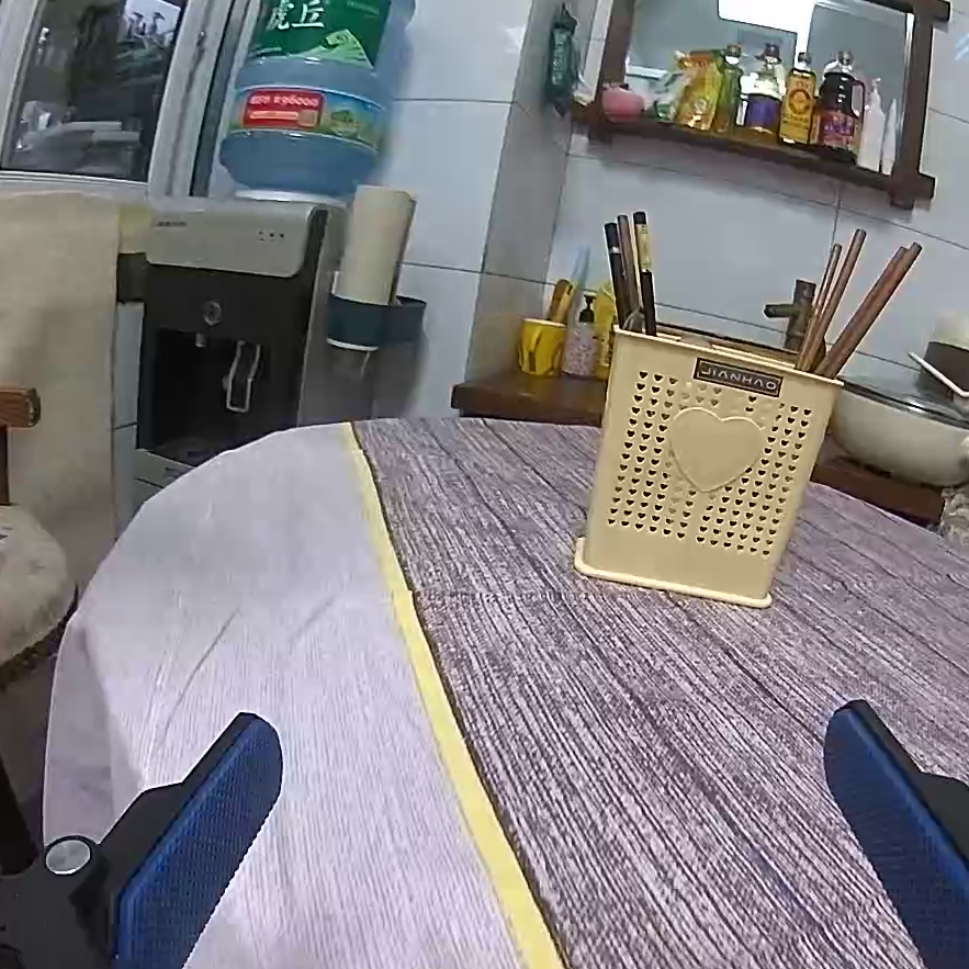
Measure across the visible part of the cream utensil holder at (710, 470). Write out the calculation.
Physical size ≈ 13.0 cm
Edges: (600, 448), (806, 486)
Apparent size = √((806 − 600)² + (486 − 448)²) = 209 px
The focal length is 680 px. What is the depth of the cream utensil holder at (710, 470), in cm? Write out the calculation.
Distance = focal length × physical size / apparent size = 680 × 13.0 / 209 = 42.3 cm
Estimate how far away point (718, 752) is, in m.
0.270
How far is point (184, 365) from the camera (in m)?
0.918
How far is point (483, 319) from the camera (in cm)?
110.4
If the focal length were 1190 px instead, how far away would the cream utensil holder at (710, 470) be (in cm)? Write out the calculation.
Distance = focal length × physical size / apparent size = 1190 × 13.0 / 209 = 74.0 cm
